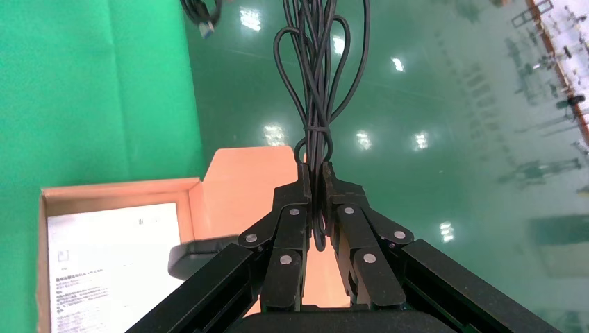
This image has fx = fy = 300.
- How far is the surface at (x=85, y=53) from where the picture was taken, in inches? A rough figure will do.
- 17 inches
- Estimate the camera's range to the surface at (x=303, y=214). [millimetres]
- 116 millimetres
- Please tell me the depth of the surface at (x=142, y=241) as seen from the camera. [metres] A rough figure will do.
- 0.42 metres
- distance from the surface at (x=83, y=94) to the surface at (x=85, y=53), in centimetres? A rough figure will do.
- 7 centimetres
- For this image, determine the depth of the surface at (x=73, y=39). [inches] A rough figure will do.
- 17 inches
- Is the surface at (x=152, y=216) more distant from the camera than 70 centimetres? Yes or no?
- no
